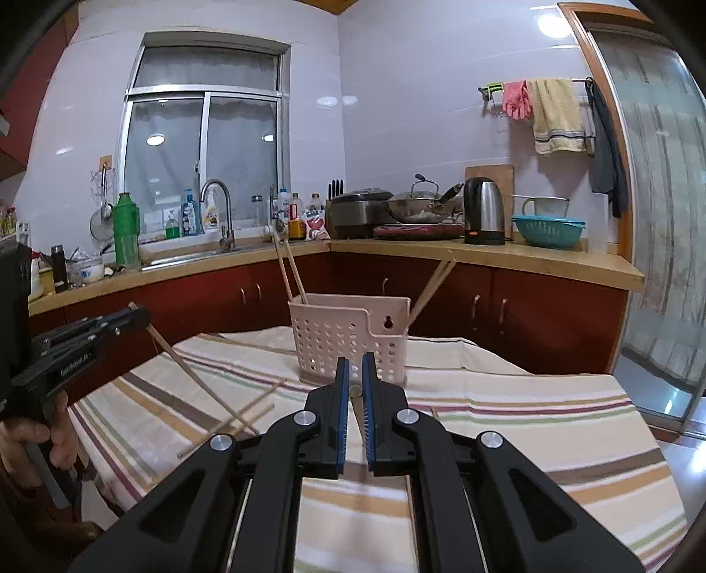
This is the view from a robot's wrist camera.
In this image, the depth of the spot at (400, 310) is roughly 41.9 cm.
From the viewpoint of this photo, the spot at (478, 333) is 71.1 cm away.
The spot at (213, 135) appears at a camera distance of 134.9 cm.
